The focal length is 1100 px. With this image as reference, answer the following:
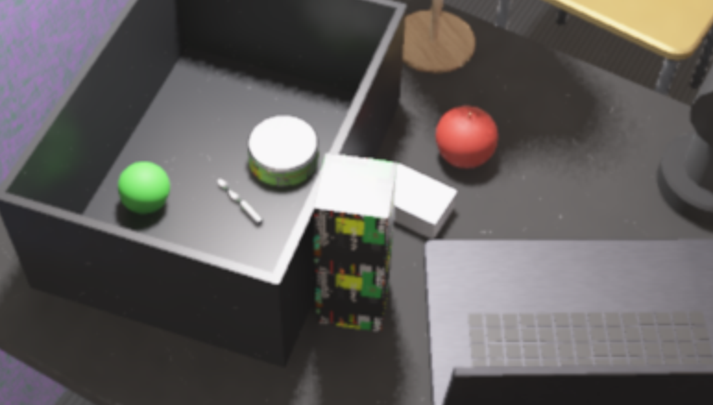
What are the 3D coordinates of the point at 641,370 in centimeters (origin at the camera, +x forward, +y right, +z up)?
(93.6, 24.4, -14.4)

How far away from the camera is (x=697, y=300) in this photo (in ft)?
4.009

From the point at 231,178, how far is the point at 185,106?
0.428ft

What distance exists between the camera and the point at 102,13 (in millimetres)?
1743

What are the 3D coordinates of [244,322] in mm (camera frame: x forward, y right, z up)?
(1130, -113, -122)

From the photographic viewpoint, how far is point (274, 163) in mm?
1295

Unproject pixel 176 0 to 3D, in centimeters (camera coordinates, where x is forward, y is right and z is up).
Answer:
(137.4, -22.3, 25.1)

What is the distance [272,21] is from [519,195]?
0.370 metres

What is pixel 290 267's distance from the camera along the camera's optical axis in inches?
42.36

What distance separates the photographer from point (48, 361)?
1.184 metres

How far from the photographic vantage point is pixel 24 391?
2.053m

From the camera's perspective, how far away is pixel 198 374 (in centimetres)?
117.6

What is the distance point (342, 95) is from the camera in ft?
4.612

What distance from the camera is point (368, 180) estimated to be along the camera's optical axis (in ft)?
3.474
